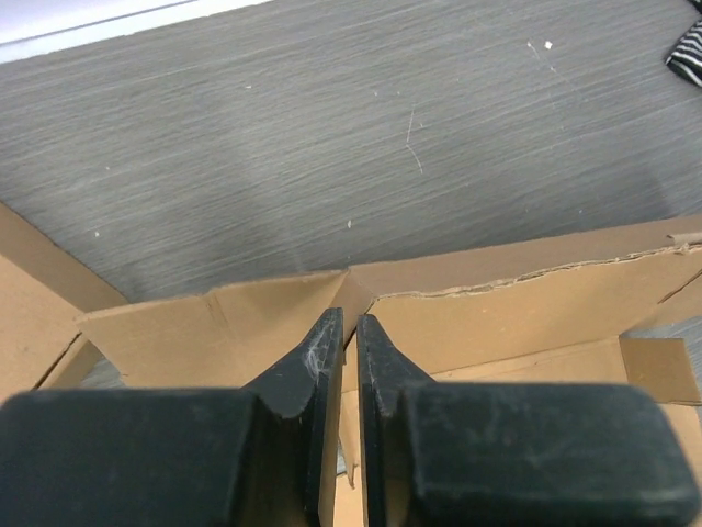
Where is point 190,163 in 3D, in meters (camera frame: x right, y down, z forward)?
(-0.133, -0.084, 0.354)

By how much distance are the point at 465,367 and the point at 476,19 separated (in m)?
0.319

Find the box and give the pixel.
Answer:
[495, 314]

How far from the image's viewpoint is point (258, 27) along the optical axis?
37.2cm

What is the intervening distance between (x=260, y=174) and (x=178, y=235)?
0.275 feet

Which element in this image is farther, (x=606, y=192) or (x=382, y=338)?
(x=606, y=192)

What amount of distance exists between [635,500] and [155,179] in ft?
1.234

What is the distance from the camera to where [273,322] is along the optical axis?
22.6 centimetres

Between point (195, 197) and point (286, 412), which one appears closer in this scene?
point (286, 412)

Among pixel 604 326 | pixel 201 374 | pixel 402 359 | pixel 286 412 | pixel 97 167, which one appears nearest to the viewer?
pixel 286 412

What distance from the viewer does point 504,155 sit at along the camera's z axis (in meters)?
0.390

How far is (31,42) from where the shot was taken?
13.68 inches

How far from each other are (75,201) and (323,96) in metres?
0.221

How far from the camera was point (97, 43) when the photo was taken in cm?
35.3

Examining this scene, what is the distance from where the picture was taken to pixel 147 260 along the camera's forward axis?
34.2cm

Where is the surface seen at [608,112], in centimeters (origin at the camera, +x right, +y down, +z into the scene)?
(24.7, -14.7, 40.9)

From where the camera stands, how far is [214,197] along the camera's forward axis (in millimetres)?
353

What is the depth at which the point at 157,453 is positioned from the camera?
0.032 meters
